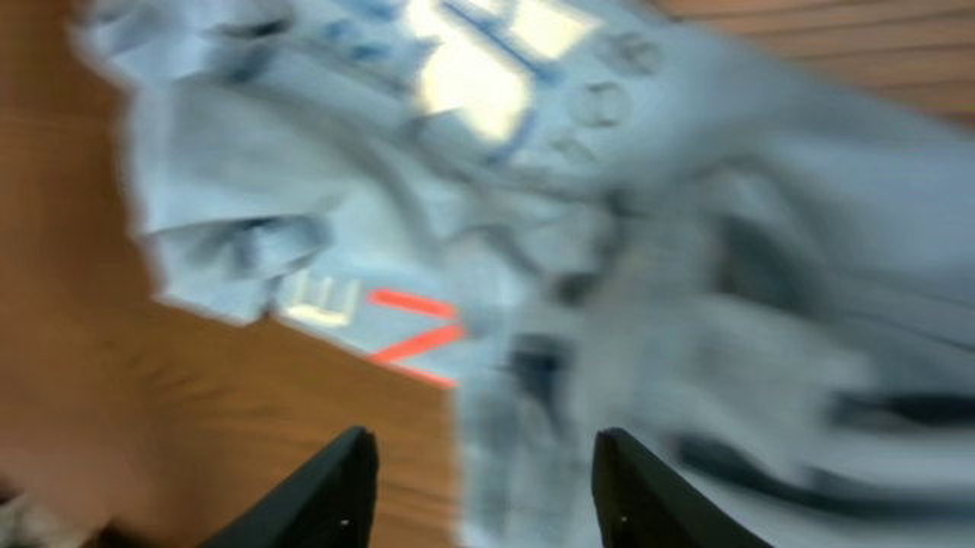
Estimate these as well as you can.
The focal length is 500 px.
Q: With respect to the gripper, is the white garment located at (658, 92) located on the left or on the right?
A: right
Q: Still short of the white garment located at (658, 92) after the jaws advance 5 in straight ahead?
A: no
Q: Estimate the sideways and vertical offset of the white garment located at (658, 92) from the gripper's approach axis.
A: right 2.3 in and up 2.3 in
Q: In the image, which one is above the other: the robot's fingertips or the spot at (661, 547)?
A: the robot's fingertips
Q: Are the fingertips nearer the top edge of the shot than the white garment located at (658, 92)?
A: no
